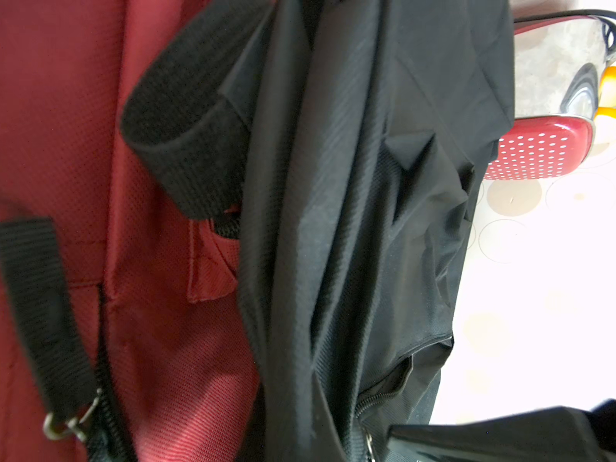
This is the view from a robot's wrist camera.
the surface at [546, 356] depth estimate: 25 inches
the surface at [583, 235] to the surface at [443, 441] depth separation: 19 inches
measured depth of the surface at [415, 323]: 8 inches
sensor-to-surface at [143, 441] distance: 3 inches
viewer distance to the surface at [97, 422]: 2 inches
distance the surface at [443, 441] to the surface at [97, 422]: 6 inches
